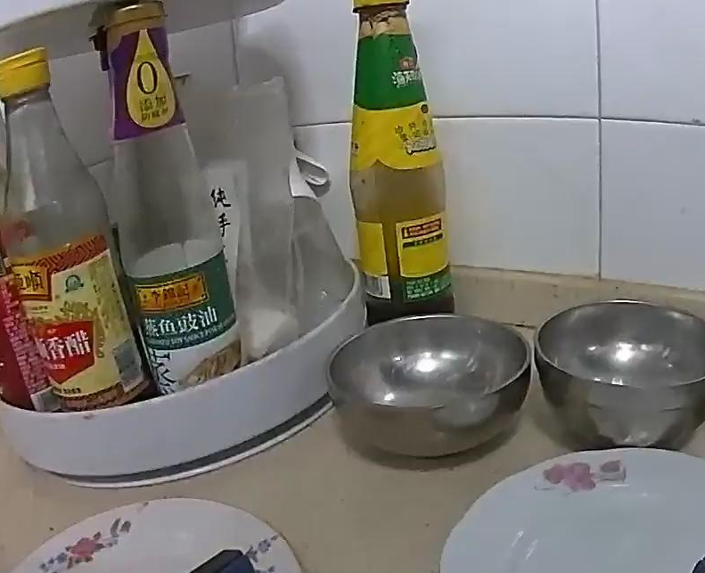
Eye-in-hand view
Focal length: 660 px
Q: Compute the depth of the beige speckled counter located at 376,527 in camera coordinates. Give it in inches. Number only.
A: 12.4
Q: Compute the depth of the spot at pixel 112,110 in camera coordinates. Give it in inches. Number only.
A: 13.7
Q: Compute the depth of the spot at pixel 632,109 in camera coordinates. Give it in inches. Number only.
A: 16.8
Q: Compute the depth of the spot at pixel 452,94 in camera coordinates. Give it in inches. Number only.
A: 19.5
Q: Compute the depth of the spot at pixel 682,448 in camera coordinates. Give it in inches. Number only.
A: 13.1
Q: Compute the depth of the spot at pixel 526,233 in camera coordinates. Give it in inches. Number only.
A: 19.8
